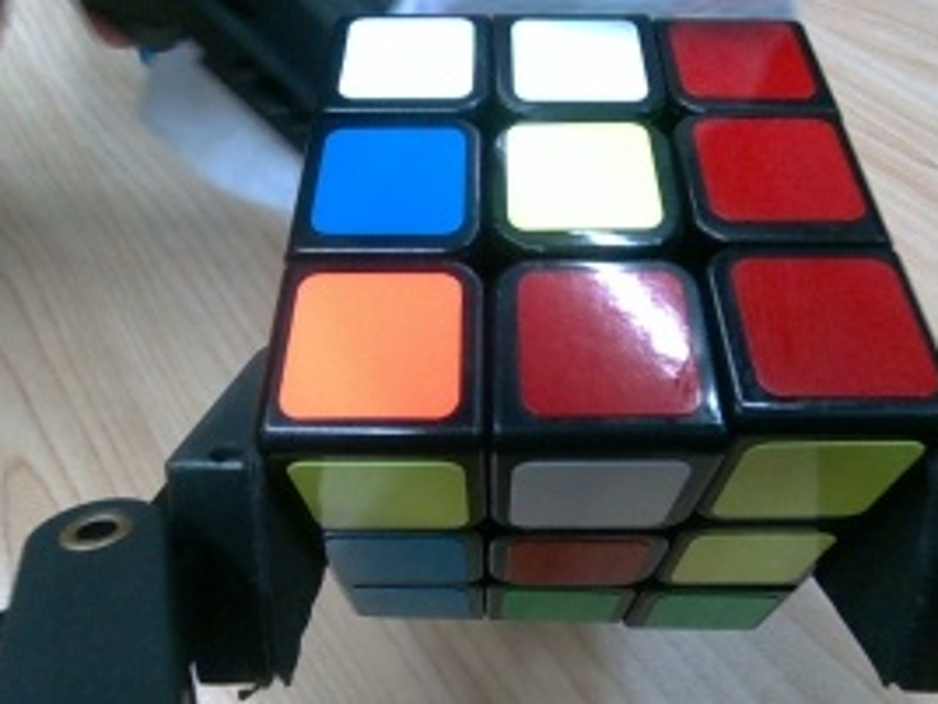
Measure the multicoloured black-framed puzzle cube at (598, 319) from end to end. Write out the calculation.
Physical span ≈ 5.0 cm
Opposite edges: (279, 307), (926, 332)
Span in the image = √((926 - 279)² + (332 - 307)²) = 647 px
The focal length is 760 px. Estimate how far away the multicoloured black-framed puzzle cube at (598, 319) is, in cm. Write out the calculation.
Distance from the camera = focal length × physical span / span in the image = 760 × 5.0 / 647 = 5.9 cm
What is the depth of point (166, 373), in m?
0.185
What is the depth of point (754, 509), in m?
0.064
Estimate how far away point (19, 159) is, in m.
0.239
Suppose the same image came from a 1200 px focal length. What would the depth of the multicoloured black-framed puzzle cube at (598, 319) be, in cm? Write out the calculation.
Distance from the camera = focal length × physical span / span in the image = 1200 × 5.0 / 647 = 9.3 cm
